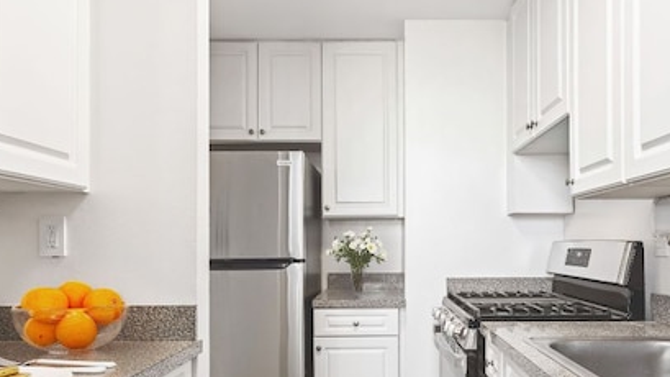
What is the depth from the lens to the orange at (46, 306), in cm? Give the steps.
Edge pixels: (19, 304), (68, 304)
True size across the view ≈ 12.3 cm
Size in the image = 68 - 19 = 49 px
Focal length ≈ 560 px
Depth = focal length × true size / size in the image = 560 × 12.3 / 49 = 140.6 cm
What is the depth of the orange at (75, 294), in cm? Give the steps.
Edge pixels: (59, 288), (91, 288)
True size across the view ≈ 8.6 cm
Size in the image = 91 - 59 = 32 px
Depth = focal length × true size / size in the image = 560 × 8.6 / 32 = 150.5 cm
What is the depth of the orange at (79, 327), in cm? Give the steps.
Edge pixels: (55, 329), (98, 329)
True size across the view ≈ 10.9 cm
Size in the image = 98 - 55 = 43 px
Depth = focal length × true size / size in the image = 560 × 10.9 / 43 = 142.0 cm
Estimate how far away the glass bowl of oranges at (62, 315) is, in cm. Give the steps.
Edge pixels: (12, 309), (126, 309)
True size across the view ≈ 29.0 cm
Size in the image = 126 - 12 = 114 px
Depth = focal length × true size / size in the image = 560 × 29.0 / 114 = 142.5 cm
